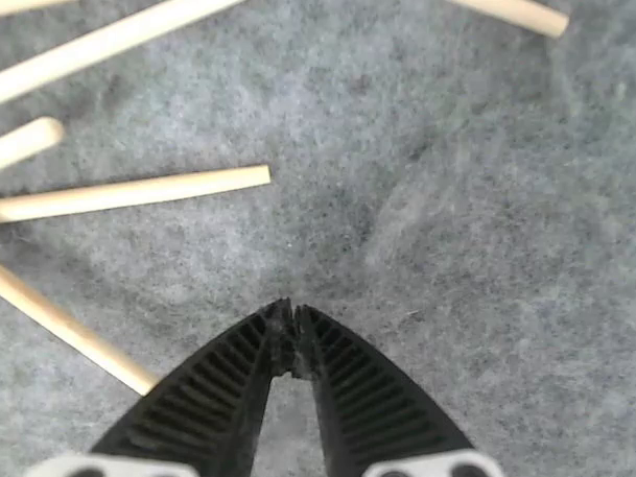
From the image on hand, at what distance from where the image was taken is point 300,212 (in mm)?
120

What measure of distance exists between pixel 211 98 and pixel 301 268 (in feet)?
0.156

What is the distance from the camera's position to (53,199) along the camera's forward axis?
11.6 cm

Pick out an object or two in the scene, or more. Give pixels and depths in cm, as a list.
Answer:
- bench (485, 199): 11.8 cm

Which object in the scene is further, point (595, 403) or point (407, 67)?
point (595, 403)

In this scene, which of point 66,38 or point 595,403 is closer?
point 66,38

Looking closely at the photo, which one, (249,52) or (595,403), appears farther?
(595,403)

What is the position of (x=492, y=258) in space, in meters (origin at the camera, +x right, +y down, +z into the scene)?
(0.045, 0.005, 0.122)

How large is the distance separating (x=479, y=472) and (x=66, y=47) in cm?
11.7

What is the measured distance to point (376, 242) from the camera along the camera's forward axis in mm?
121

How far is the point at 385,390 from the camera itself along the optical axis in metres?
0.093

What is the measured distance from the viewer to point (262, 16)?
109 mm

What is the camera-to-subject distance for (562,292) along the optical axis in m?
0.124

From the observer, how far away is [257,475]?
0.454 feet

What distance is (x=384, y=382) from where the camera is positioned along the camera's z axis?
95 mm

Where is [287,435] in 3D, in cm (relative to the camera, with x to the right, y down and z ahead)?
(-0.9, 5.7, 13.5)

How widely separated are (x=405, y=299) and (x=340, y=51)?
0.210 feet

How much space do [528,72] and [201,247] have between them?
9.1cm
